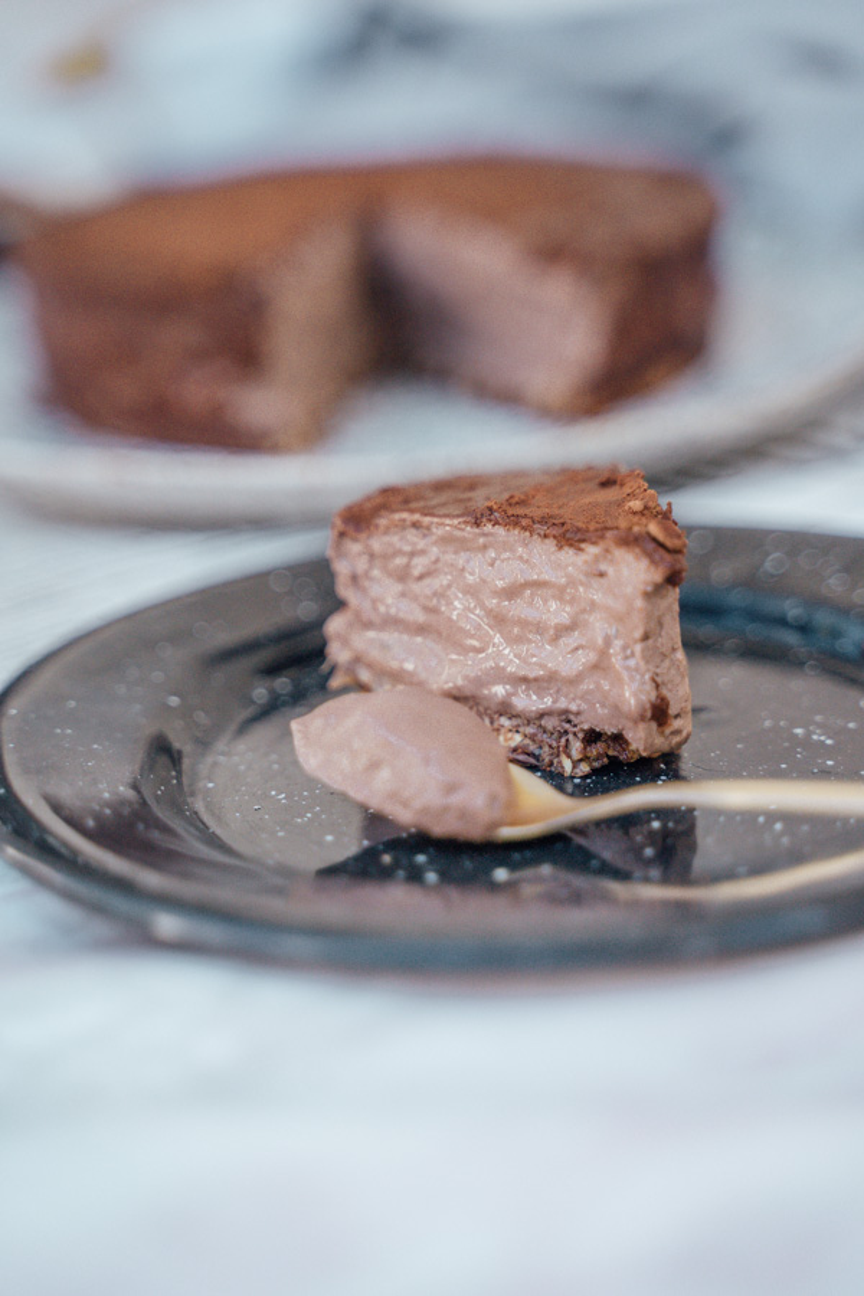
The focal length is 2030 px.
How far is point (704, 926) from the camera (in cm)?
32.4
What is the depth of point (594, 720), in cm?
40.2
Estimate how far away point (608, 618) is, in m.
0.396
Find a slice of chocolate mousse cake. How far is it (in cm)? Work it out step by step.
Position in the image: (522, 609)
Edge pixels: (331, 543), (686, 664)
Apparent size = sqrt((686 - 331)**2 + (664 - 543)**2) = 375 px
Actual size ~ 7.5 cm
Distance from the camera = focal length * actual size / apparent size = 2030 * 7.5 / 375 = 40.6 cm
